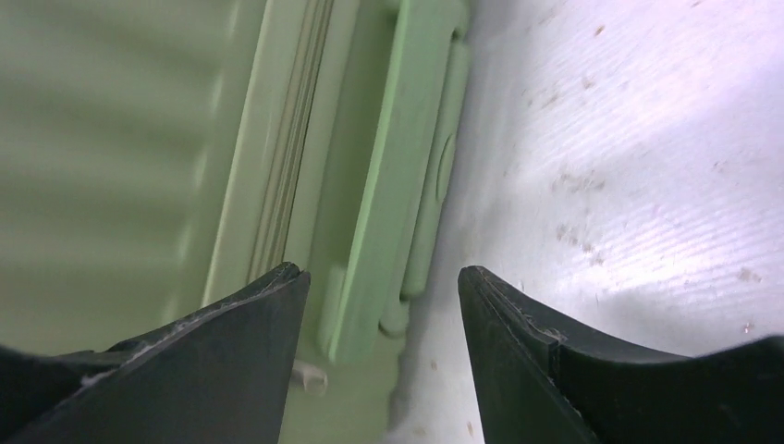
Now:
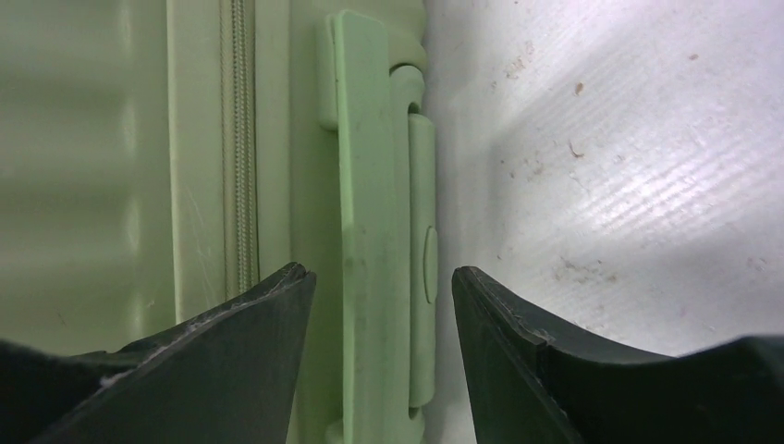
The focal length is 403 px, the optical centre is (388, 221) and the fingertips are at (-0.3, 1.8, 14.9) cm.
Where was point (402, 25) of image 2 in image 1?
out of view
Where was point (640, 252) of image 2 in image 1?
[627, 161]
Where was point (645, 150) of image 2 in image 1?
[648, 77]
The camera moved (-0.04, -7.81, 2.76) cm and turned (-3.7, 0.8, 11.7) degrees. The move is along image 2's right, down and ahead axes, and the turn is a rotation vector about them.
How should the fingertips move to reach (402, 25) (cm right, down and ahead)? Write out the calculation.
In image 1: out of view, so can't triangulate
Depth by eye ≈ 21.0 cm
Right of the camera = (x - centre x) * depth / focal length = (402 - 388) * 21.0 / 403 = 0.7 cm
Down from the camera = (y - centre y) * depth / focal length = (25 - 221) * 21.0 / 403 = -10.2 cm
Offset = (right, down, depth) - fingertips = (0.7, -10.2, 21.0) - (-0.3, 1.8, 14.9) = (1.0, -12.0, 6.1) cm
If I closed now, would that point be between the fingertips? no
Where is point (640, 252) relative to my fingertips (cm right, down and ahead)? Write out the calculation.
In image 1: (627, 161)
Lens distortion: small
Without the rotation = (627, 161) rotated by (3.7, -0.8, -11.7) degrees = (603, 88)
Disparity in y = 88 - 252 = -164 px
Pixels from centre = 88 - 221 = -133 px
Depth = (focal length * move down - pixels from centre * move ahead) / disparity = (403 * (-7.81) - (-133) * 2.76) / (-164) = (-3147.43 - (-367.08)) / (-164) = -2780.35 / (-164) = 17.0 cm
Right of the camera = (x - centre x) * depth / focal length = (640 - 388) * 17.0 / 403 = 10.6 cm
Down from the camera = (y - centre y) * depth / focal length = (252 - 221) * 17.0 / 403 = 1.3 cm
Offset = (right, down, depth) - fingertips = (10.6, 1.3, 17.0) - (-0.3, 1.8, 14.9) = (10.9, -0.5, 2.1) cm
If I closed now, would that point be between the fingertips? no
